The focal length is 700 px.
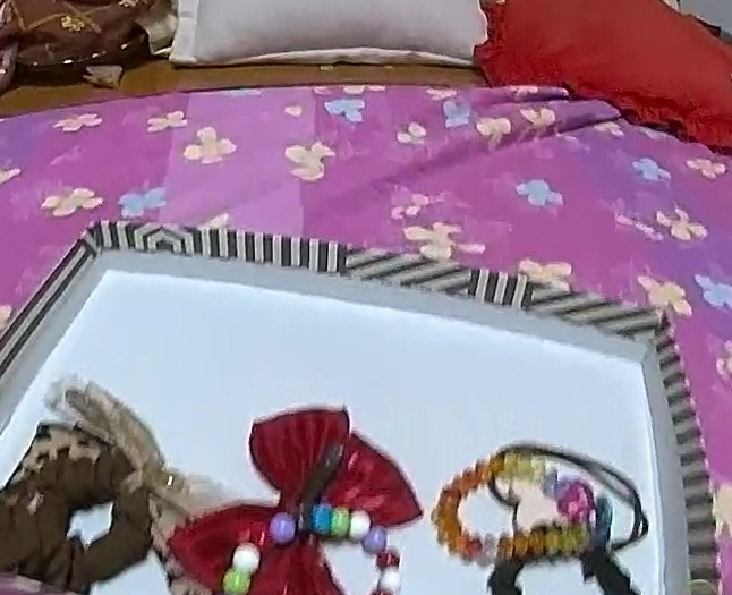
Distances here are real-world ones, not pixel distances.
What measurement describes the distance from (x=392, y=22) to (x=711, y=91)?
38.6cm

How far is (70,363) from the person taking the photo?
0.337 m

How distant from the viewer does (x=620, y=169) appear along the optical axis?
1.951 ft

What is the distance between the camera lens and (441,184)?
0.519 meters

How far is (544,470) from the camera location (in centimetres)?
30.2

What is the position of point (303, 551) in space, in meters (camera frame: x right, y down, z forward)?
(-0.022, 0.094, 0.249)

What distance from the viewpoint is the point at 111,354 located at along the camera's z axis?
1.133 feet

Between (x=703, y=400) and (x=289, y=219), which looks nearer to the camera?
(x=703, y=400)

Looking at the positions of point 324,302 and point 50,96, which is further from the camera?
point 50,96

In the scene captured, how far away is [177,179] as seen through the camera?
19.86 inches

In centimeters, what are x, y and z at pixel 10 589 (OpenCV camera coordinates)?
(-12.4, 10.1, 20.8)

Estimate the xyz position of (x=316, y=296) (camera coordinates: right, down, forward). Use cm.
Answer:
(-2.7, -0.1, 39.1)

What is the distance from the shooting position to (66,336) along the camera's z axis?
354 mm

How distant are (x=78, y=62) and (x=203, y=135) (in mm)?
335

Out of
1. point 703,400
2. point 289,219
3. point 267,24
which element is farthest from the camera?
point 267,24

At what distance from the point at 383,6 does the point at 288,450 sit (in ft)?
2.313

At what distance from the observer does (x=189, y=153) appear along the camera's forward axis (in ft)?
1.761

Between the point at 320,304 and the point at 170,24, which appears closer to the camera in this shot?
the point at 320,304

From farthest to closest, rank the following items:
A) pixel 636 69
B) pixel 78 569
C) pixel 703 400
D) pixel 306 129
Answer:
1. pixel 636 69
2. pixel 306 129
3. pixel 703 400
4. pixel 78 569

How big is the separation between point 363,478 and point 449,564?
5.0 centimetres

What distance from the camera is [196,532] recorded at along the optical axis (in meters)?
0.234

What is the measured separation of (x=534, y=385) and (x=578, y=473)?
0.056 m

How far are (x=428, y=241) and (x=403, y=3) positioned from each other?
0.517m
